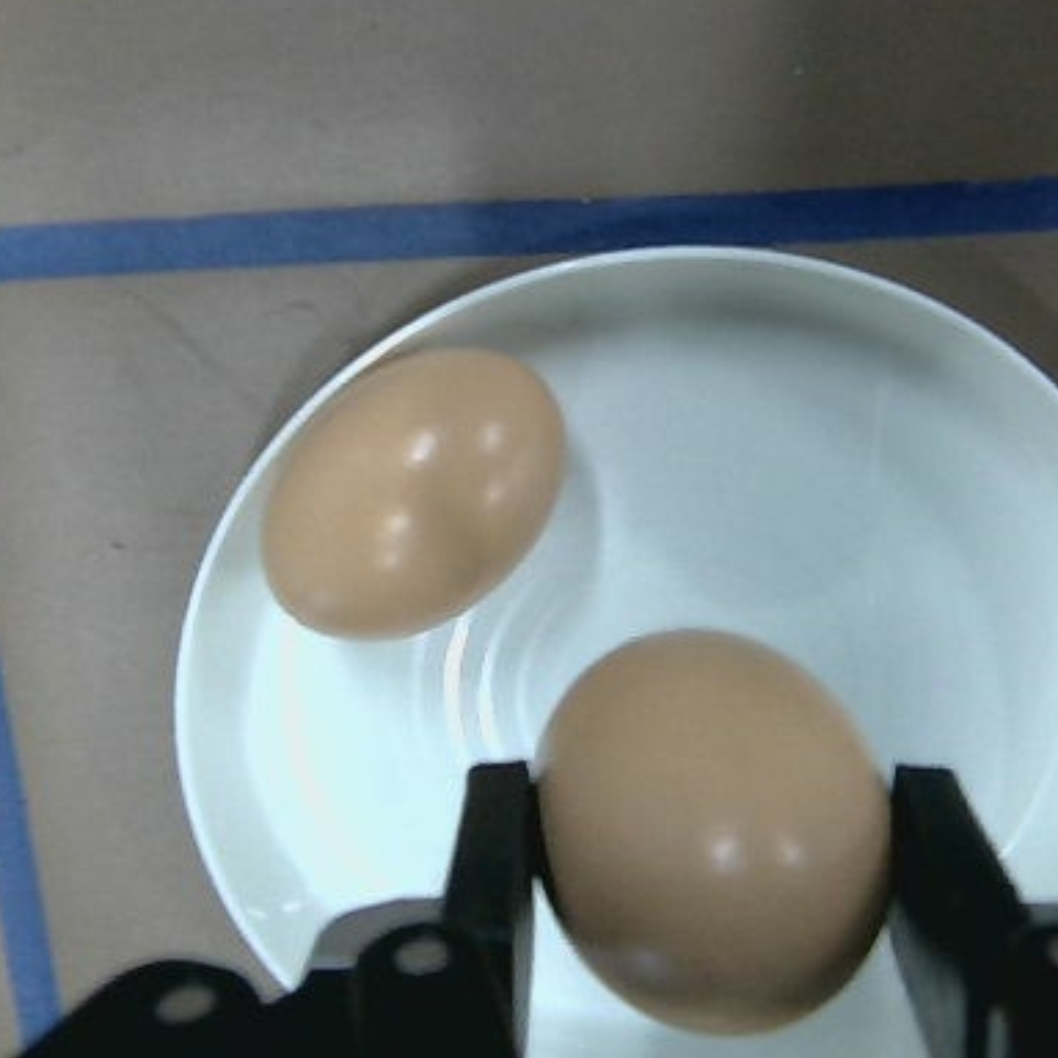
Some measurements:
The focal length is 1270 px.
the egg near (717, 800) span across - 3.8 centimeters
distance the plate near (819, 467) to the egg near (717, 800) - 10.8 centimeters
